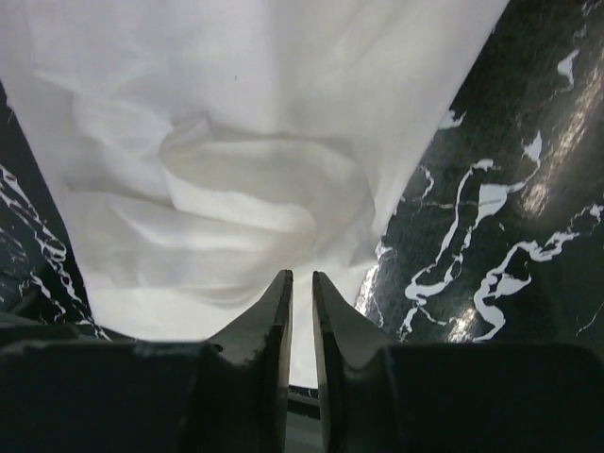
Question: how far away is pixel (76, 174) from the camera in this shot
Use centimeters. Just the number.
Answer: 21.6

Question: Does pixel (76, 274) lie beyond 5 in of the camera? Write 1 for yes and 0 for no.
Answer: 1

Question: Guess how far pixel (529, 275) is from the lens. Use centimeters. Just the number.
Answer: 20.2

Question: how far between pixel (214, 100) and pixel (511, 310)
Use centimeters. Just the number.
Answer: 20.5

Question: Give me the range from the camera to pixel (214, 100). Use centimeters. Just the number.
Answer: 16.7

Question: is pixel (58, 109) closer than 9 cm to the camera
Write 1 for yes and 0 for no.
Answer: 0

